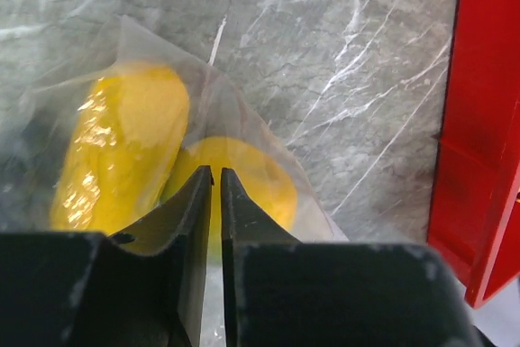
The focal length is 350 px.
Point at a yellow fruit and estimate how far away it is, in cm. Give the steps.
Position in the image: (130, 130)
Edge pixels: (72, 136), (172, 166)
Apparent size = sqrt((172 - 72)**2 + (166 - 136)**2) = 104 px
Real size ~ 4.4 cm
Depth = focal length * real size / apparent size = 350 * 4.4 / 104 = 14.8 cm
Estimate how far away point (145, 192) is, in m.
0.157
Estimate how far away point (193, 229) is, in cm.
8.3
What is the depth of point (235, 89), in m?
0.210
